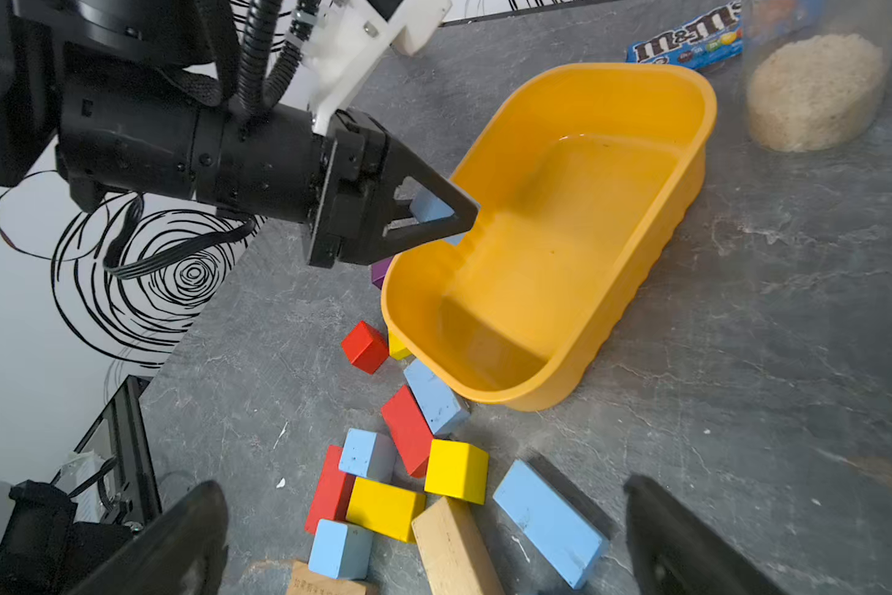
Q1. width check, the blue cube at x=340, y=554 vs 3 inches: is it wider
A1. nope

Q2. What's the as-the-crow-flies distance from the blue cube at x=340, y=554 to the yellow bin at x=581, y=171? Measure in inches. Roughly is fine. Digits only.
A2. 13

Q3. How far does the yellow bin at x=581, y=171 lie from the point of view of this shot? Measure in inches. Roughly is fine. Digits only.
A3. 14

